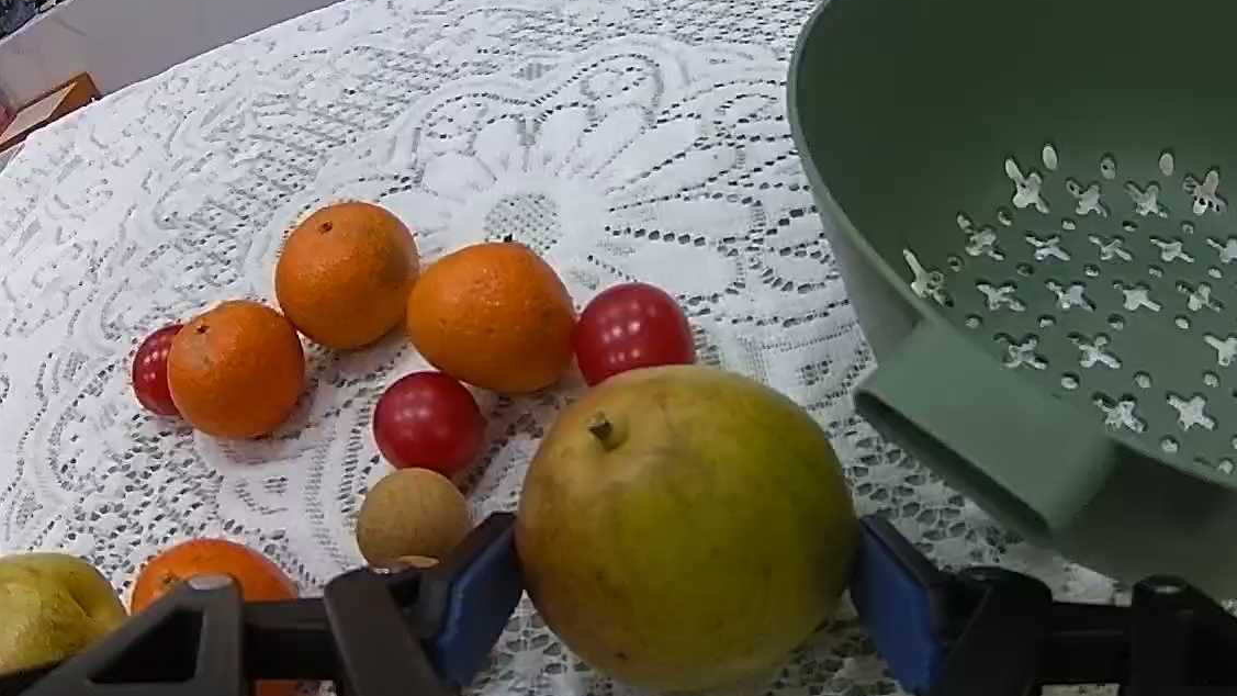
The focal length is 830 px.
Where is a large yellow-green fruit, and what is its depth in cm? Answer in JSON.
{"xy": [686, 506], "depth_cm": 12.3}
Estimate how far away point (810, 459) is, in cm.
13.2
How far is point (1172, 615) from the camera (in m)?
0.08
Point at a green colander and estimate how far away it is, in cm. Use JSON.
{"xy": [1210, 273], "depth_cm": 21.3}
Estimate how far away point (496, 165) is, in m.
0.30
